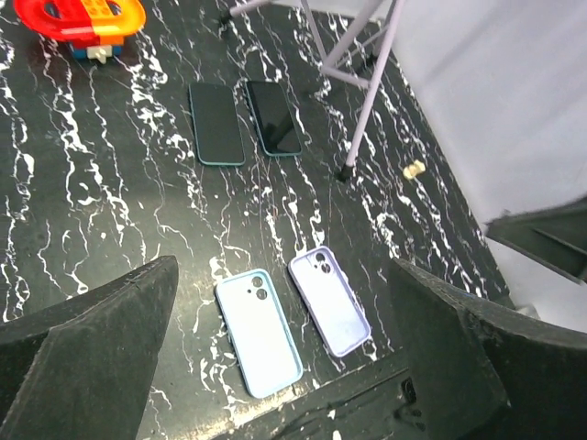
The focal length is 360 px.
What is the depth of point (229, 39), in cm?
63.9
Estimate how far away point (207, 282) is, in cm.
46.0
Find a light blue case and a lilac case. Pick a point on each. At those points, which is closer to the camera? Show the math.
Light blue case: pixel (260, 334), depth ~ 46.3 cm
Lilac case: pixel (321, 281), depth ~ 53.0 cm
Compare the depths: 46.3 < 53.0
Closer to the camera: light blue case
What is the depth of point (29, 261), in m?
0.385
